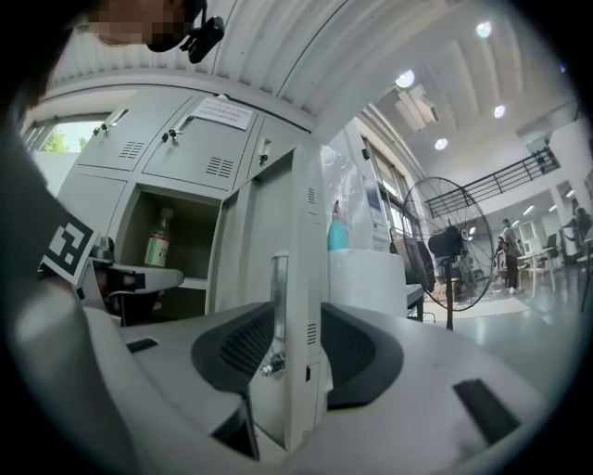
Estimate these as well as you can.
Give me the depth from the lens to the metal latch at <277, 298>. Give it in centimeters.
It's 13.6 cm away.

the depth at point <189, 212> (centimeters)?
It's about 40.6 cm away.

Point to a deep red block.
No deep red block in view, so I can't say.

